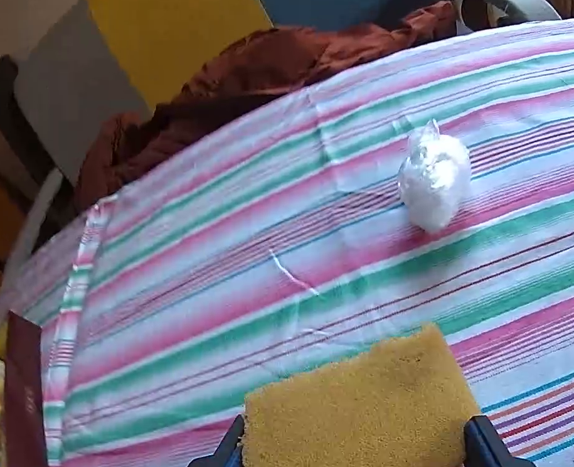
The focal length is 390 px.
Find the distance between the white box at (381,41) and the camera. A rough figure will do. I don't see a white box.
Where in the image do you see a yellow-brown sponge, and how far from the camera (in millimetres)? (369,393), 104mm
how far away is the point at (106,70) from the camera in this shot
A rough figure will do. 895mm
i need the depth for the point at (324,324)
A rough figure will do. 227mm
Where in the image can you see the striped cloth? (558,281)
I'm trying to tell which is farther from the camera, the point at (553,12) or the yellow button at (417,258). The camera can't see the yellow button from here.
